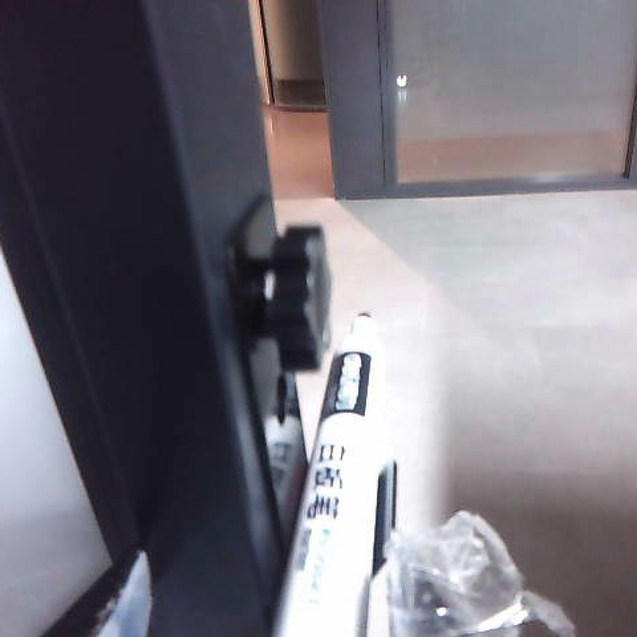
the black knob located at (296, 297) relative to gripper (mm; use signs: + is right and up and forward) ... +4, +39, +12
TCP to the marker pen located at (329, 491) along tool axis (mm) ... 18
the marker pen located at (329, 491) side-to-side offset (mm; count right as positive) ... +9
